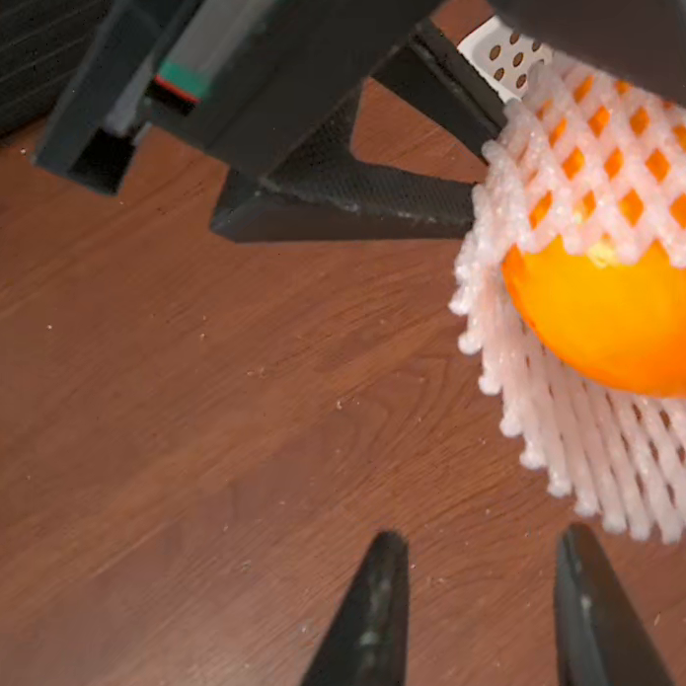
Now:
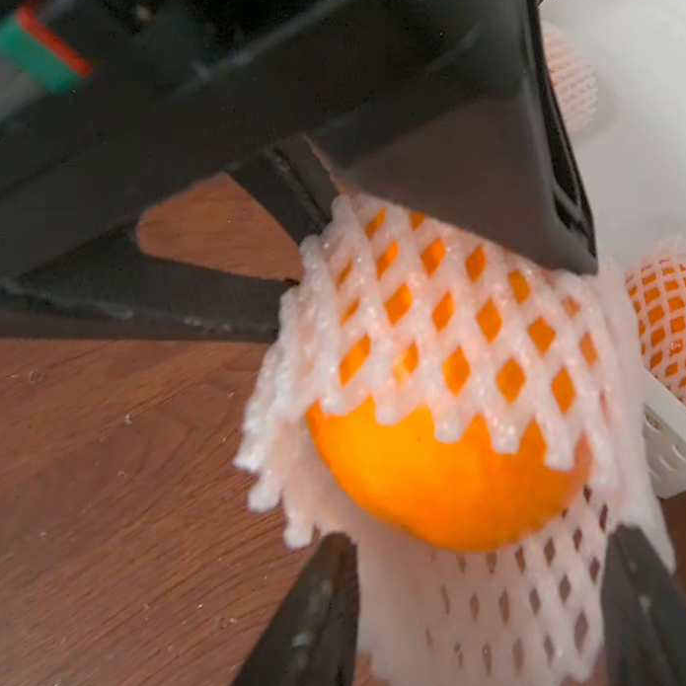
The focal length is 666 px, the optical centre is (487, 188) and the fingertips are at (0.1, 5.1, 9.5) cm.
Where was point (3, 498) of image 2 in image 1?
[250, 473]
